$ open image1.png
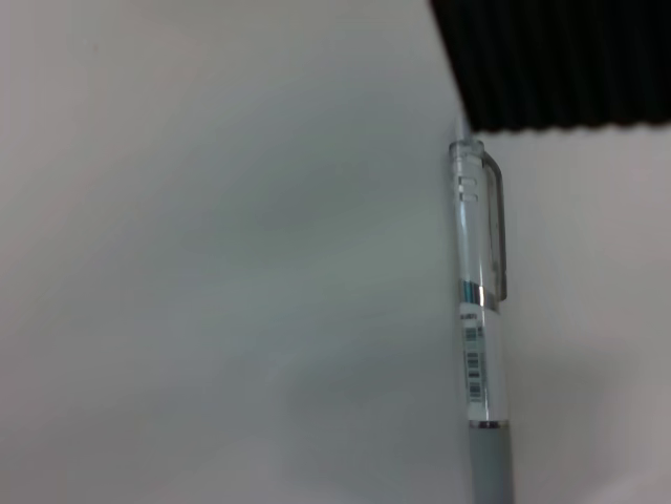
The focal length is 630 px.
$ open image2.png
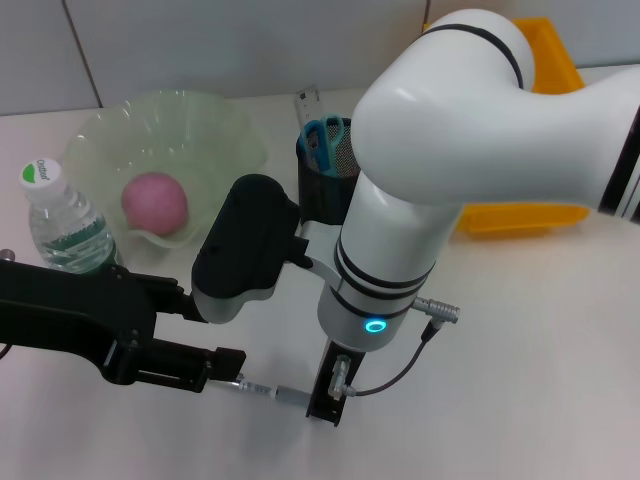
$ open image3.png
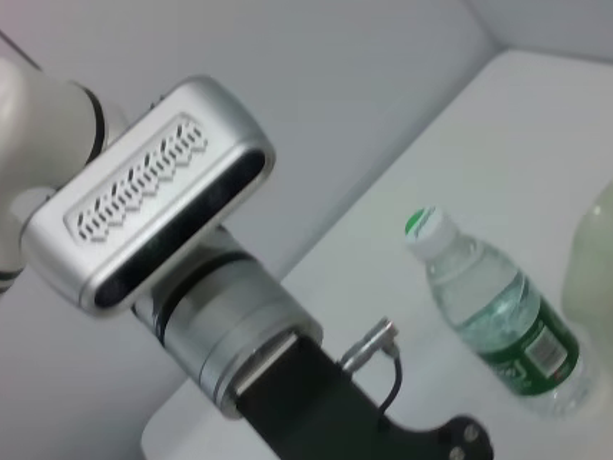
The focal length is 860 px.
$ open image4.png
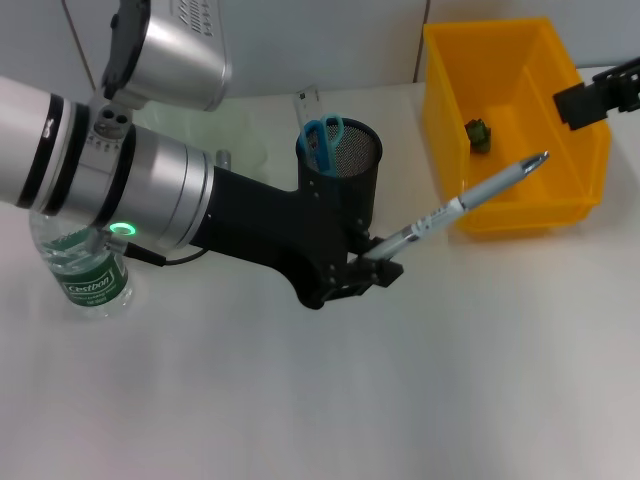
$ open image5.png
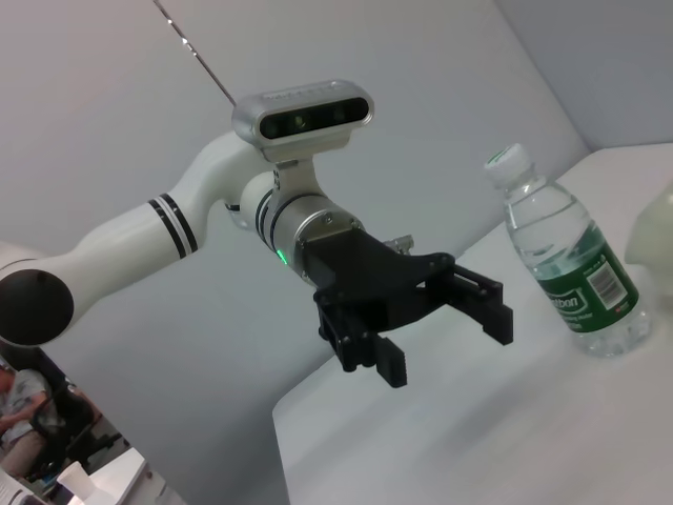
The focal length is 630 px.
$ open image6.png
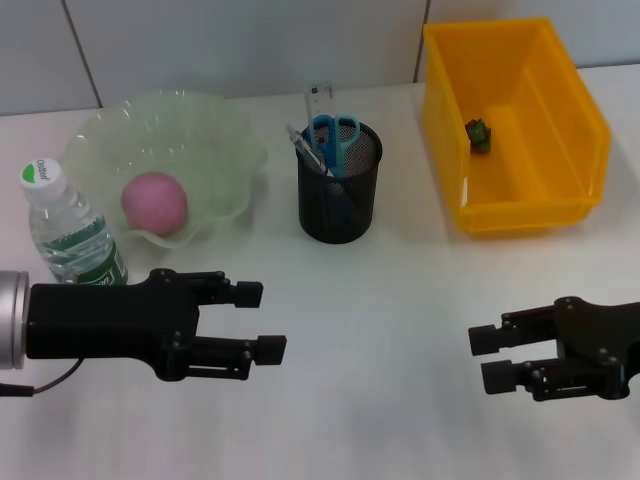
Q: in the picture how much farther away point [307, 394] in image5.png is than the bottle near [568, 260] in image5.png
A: The distance from the camera to point [307, 394] in image5.png exceeds that to the bottle near [568, 260] in image5.png by 36.1 cm.
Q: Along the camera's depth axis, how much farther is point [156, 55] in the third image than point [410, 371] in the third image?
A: The range offset of point [156, 55] in the third image beyond point [410, 371] in the third image is 14.2 cm.
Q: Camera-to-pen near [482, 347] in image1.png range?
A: The camera's distance to the pen near [482, 347] in image1.png comes out to 18.4 cm.
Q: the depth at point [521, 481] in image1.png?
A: The image puts point [521, 481] in image1.png at a depth of 18.5 cm.
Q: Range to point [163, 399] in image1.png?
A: Point [163, 399] in image1.png is at a depth of 19.4 cm.
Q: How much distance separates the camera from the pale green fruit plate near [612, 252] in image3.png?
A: The pale green fruit plate near [612, 252] in image3.png has a depth from the camera of 60.4 cm.
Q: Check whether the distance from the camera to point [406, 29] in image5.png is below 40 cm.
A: no
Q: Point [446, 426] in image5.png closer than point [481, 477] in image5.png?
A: no
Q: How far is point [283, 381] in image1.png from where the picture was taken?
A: Judging by eye, point [283, 381] in image1.png is 19.3 cm from the camera.
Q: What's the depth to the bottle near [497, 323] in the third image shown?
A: The camera's distance to the bottle near [497, 323] in the third image shown comes out to 54.5 cm.
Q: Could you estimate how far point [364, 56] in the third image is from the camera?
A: The depth at point [364, 56] in the third image is 94.7 cm.
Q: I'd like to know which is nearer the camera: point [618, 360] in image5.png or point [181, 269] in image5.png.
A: In the comparison between point [618, 360] in image5.png and point [181, 269] in image5.png, the closer to the camera is point [618, 360] in image5.png.
